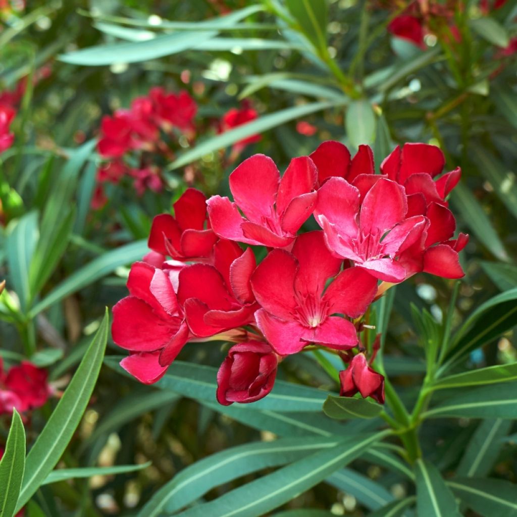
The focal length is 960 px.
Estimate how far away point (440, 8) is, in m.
0.62
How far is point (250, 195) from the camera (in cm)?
39.0
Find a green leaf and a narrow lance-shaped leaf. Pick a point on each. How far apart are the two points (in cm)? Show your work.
Green leaf: pixel (208, 387), depth ≈ 48.0 cm
Narrow lance-shaped leaf: pixel (64, 417), depth ≈ 42.6 cm
Offset in the image plane ≈ 6.1 cm
Depth offset = 48.0 - 42.6 = 5.4 cm
Distance = √(offset in the image plane² + depth offset²) = √(6.1² + 5.4²) = 8.1 cm
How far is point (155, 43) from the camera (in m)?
0.64
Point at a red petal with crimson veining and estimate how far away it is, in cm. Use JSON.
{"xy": [255, 187], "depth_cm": 39.1}
